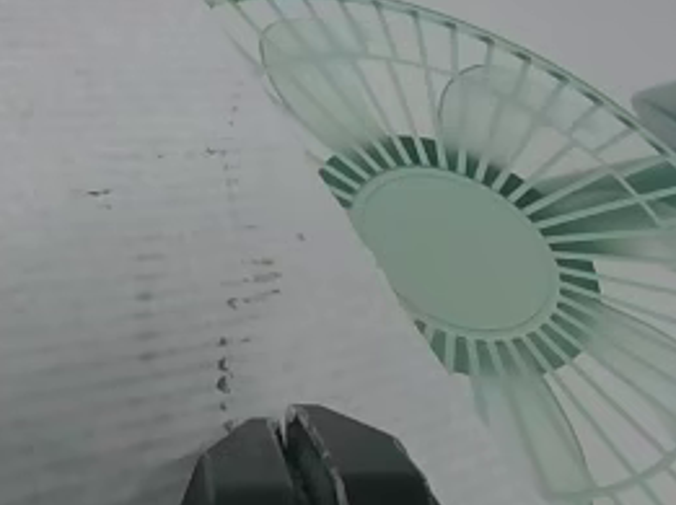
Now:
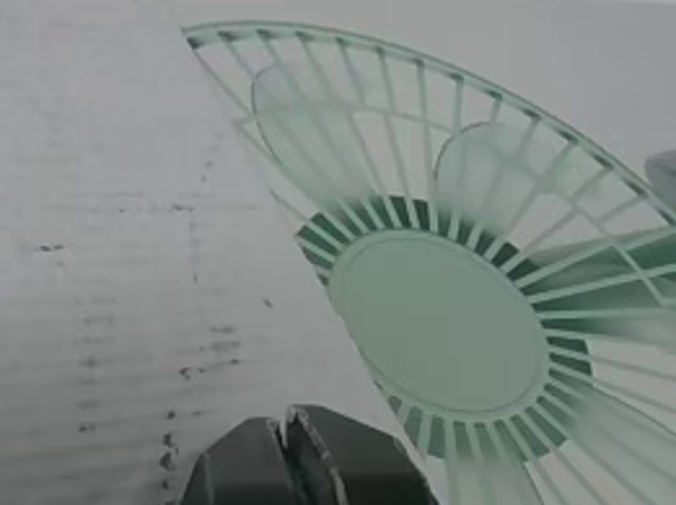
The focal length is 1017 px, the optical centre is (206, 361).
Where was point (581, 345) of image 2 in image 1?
[588, 265]
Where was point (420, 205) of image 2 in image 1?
[428, 143]
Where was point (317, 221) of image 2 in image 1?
[332, 163]
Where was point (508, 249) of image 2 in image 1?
[514, 180]
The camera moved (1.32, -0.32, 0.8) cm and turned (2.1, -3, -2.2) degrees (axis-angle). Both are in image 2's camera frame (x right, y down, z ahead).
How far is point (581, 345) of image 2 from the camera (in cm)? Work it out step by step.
Match in image 1: (588, 265)
Lens distortion: small
Without the rotation = (588, 265) rotated by (-2.1, 3, 2.2) degrees = (652, 317)
Parallax in x = 652 - 581 = 71 px
Pixels from centre = 652 - 206 = 446 px
Depth = (focal length · move right - pixels from centre · move ahead) / parallax = (1017 · 1.32 - 446 · 0.8) / 71 = (1342.44 - 356.8) / 71 = 985.64 / 71 = 13.9 cm
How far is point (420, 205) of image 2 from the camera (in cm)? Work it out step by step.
Match in image 1: (428, 143)
Lens distortion: small
Without the rotation = (428, 143) rotated by (-2.1, 3, 2.2) degrees = (490, 189)
Parallax in x = 490 - 420 = 70 px
Pixels from centre = 490 - 206 = 284 px
Depth = (focal length · move right - pixels from centre · move ahead) / parallax = (1017 · 1.32 - 284 · 0.8) / 70 = (1342.44 - 227.2) / 70 = 1115.24 / 70 = 15.9 cm
